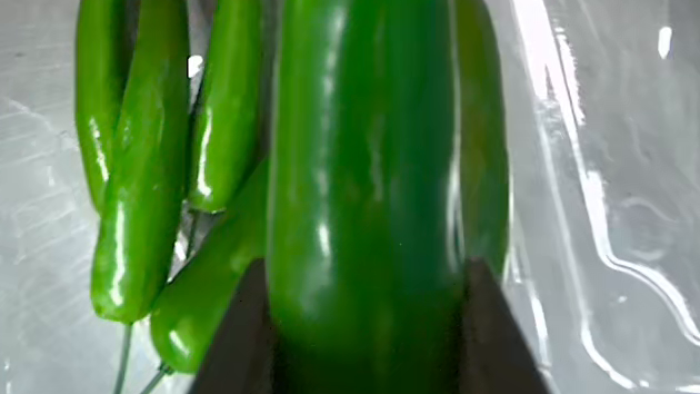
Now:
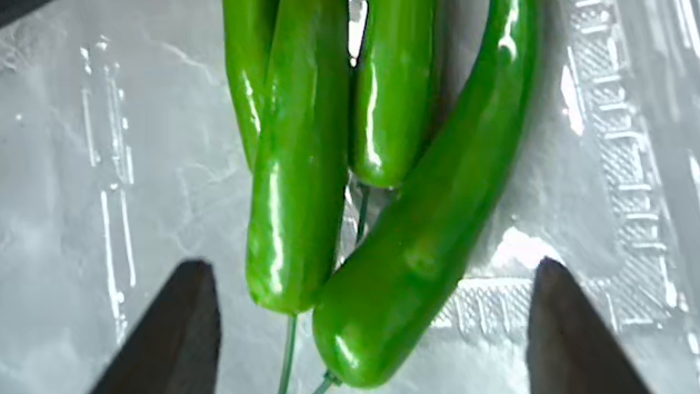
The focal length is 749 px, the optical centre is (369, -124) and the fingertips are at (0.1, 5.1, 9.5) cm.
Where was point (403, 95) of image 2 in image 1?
[232, 133]
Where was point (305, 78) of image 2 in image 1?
[153, 119]
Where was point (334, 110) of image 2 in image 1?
[176, 147]
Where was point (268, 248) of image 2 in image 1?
[112, 268]
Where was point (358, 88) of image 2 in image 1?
[194, 130]
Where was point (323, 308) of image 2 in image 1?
[160, 313]
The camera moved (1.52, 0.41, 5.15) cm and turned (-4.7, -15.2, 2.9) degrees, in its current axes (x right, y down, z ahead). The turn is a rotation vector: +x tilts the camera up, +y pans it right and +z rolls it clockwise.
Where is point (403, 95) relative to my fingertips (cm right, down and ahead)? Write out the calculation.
In image 1: (232, 133)
Lens distortion: small
Corrected for the turn = (232, 133) rotated by (4.7, 15.2, -2.9) degrees = (444, 65)
Parallax in x = 444 - 403 = 41 px
Pixels from centre = 444 - 369 = 75 px
Depth = (focal length · move right - pixels from centre · move ahead) / parallax = (749 · 1.52 - 75 · 5.15) / 41 = (1138.48 - 386.25) / 41 = 752.23 / 41 = 18.3 cm
Right of the camera ≈ 0.8 cm
Down from the camera ≈ 5.0 cm
From the fingertips = (right, down, depth) - fingertips = (0.8, 5.0, 18.3) - (0.1, 5.1, 9.5) = (0.7, -0.1, 8.8) cm
Between the fingers? no
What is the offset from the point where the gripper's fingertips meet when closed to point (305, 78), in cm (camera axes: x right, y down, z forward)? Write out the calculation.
In image 1: (153, 119)
Lens distortion: small
Corrected for the turn = (153, 119) rotated by (4.7, 15.2, -2.9) degrees = (370, 50)
Parallax in x = 370 - 305 = 65 px
Pixels from centre = 370 - 369 = 1 px
Depth = (focal length · move right - pixels from centre · move ahead) / parallax = (749 · 1.52 - 1 · 5.15) / 65 = (1138.48 - 5.15) / 65 = 1133.33 / 65 = 17.4 cm
Right of the camera ≈ -1.5 cm
Down from the camera ≈ 4.4 cm
From the fingertips = (right, down, depth) - fingertips = (-1.5, 4.4, 17.4) - (0.1, 5.1, 9.5) = (-1.6, -0.7, 7.9) cm
Between the fingers? no
